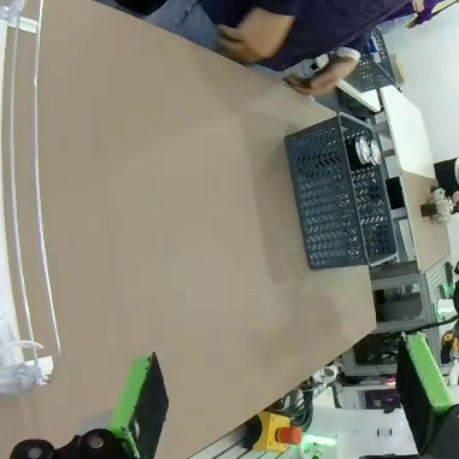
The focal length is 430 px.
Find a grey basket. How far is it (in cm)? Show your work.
Location: (342, 204)
Endpoints: (327, 121), (354, 265)
Size in pixels = sqrt((354 - 327)^2 + (265 - 121)^2) = 147 px
Actual size ≈ 27.8 cm
Distance = focal length * actual size / size in pixels = 430 * 27.8 / 147 = 81.3 cm
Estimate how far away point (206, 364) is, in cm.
56.2
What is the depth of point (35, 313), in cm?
37.2
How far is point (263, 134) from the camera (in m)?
0.799
